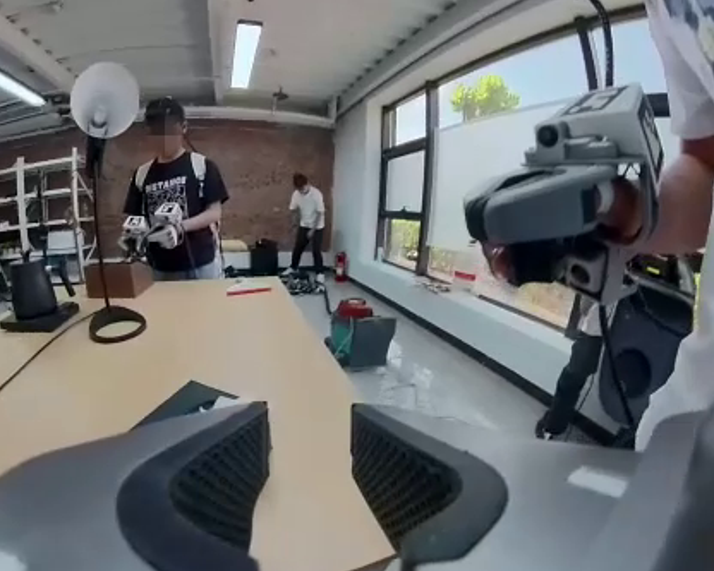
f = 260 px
Along the camera's viewing axis, the person at pixel (165, 213) is 0.82 m out.
Judging by eye, the box at pixel (181, 402) is 0.23 m from the camera.
Point (136, 330) lies at roughly 0.46 m from the camera.
In terms of distance to the camera, between point (375, 210) and point (296, 427) the larger belongs to point (375, 210).
